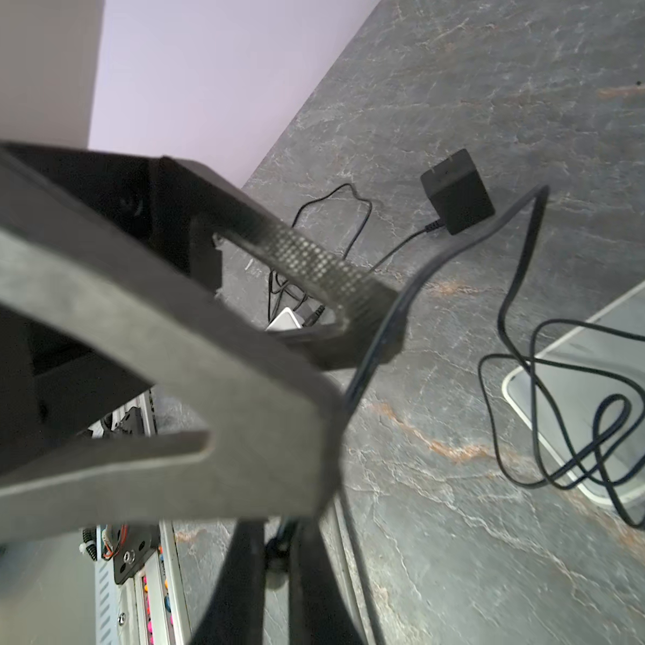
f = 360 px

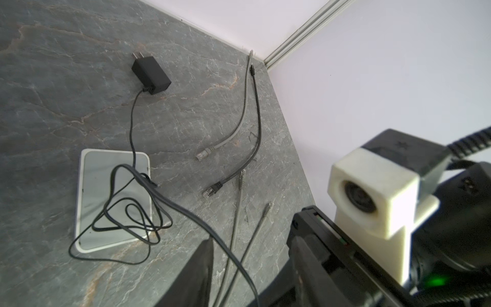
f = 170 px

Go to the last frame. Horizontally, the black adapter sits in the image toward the left.
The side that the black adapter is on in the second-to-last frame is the right.
